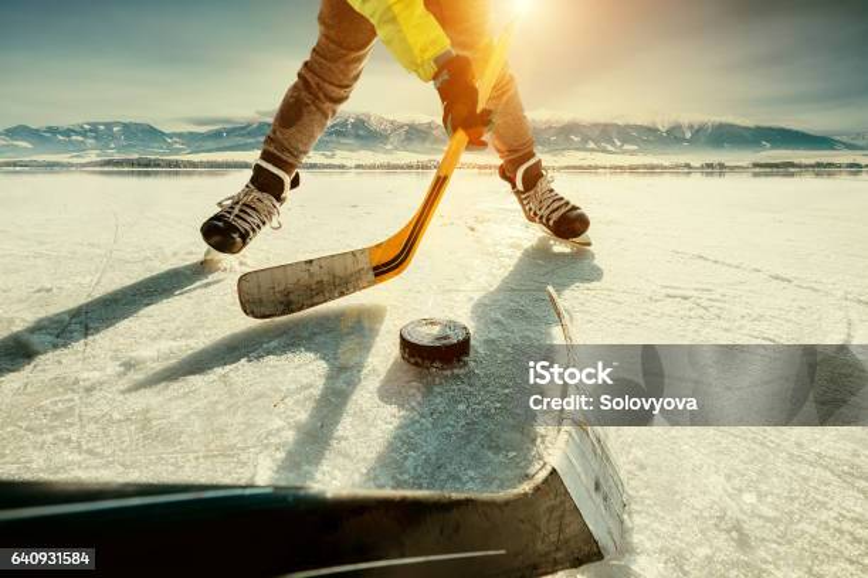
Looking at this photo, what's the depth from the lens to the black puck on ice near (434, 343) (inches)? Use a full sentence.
The black puck on ice near (434, 343) has a depth from the camera of 28.9in.
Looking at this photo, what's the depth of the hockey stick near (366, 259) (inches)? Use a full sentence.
The hockey stick near (366, 259) has a depth from the camera of 37.8in.
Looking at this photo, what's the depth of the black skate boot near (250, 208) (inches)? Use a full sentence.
The black skate boot near (250, 208) has a depth from the camera of 47.3in.
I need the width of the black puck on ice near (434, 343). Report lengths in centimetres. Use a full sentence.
The real width of the black puck on ice near (434, 343) is roughly 8.6cm.
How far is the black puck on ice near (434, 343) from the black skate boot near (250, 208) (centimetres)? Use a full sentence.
The black skate boot near (250, 208) lies at a distance from the black puck on ice near (434, 343) of about 64.9cm.
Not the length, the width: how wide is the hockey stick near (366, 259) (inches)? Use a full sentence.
The hockey stick near (366, 259) has a width of 2.6in.
